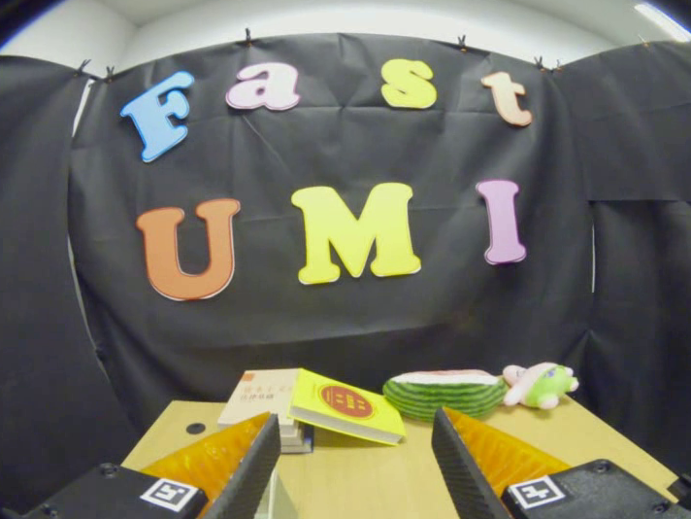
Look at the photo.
(1) Estimate depth: the wooden table at 374,518.
(A) 20.2 inches
(B) 29.8 inches
(C) 13.6 inches
(D) 9.2 inches
Solution: (C) 13.6 inches
(2) Which of the surface at 413,396 and the surface at 172,492 is at the front, depth-wise?
(A) the surface at 172,492
(B) the surface at 413,396
Solution: (A) the surface at 172,492
(3) The surface at 378,227 further away than the watermelon-slice plush at 444,392?
(A) Yes
(B) No
Solution: (A) Yes
